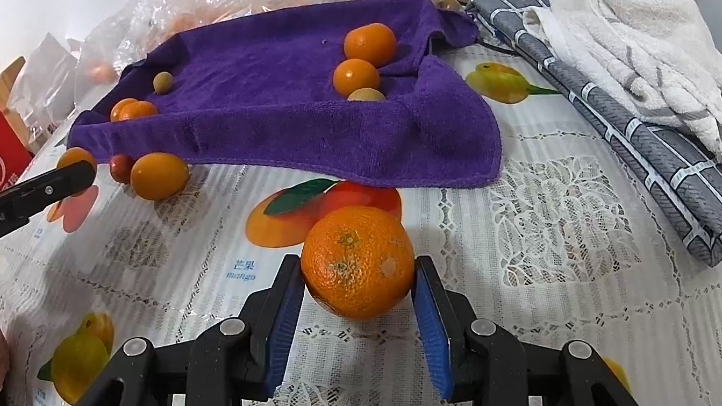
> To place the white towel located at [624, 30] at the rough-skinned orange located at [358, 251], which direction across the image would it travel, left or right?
left
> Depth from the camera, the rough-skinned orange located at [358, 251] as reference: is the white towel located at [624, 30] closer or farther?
farther
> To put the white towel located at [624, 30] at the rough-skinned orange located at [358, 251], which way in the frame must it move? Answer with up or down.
down
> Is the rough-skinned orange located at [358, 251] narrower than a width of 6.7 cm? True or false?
True
